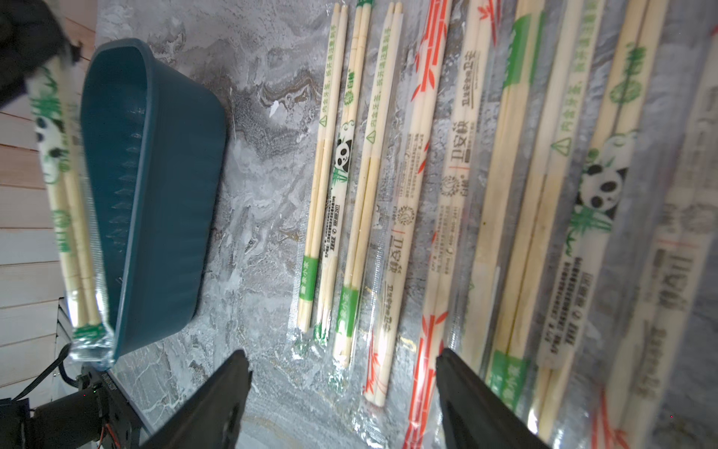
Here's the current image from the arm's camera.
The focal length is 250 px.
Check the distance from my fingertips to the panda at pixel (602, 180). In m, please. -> 0.116 m
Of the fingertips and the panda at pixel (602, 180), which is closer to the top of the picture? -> the panda at pixel (602, 180)
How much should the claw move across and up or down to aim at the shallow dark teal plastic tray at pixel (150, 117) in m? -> left 0.130 m, then up 0.071 m
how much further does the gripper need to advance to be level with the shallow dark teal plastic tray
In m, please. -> 0.113 m
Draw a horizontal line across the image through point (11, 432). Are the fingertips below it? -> no
